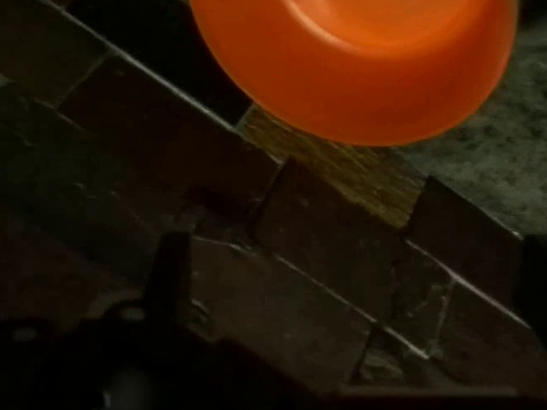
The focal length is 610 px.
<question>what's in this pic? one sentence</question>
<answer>A bright orange bowl at the top of a dim view, over dark tiles with pale grout lines, with dark gripper parts along the bottom.</answer>
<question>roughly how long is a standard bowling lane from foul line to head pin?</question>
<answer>60 feet, about 18.3 m</answer>
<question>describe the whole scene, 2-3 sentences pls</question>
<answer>It's a dark, slightly blurry view of a surface with brown and dark tiles set at a diagonal, with one yellowish-brown patch and a speckled grey area on the right. A shiny orange bowl sticks in from the top edge. Black shapes at the bottom and right edge look like parts of the gripper.</answer>
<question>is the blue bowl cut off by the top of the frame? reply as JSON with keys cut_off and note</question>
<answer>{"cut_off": true, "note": "the bowl at the top edge is orange, not blue"}</answer>
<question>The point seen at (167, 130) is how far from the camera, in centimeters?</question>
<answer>From the viewpoint of this photo, the point seen at (167, 130) is 27.5 cm away.</answer>
